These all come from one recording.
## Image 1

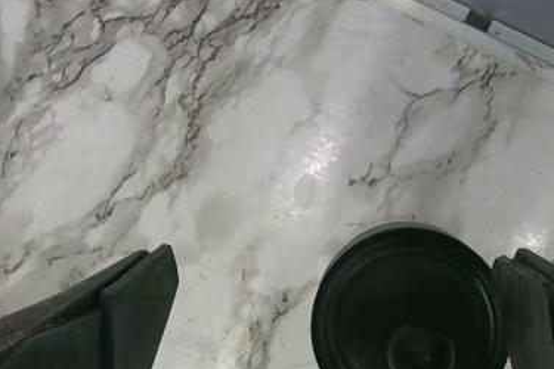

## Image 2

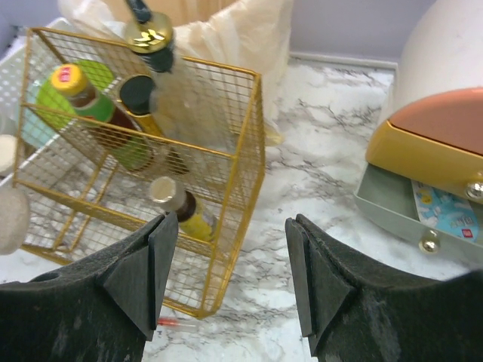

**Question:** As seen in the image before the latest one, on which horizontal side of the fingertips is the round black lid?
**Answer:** right

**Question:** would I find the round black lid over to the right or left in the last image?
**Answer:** left

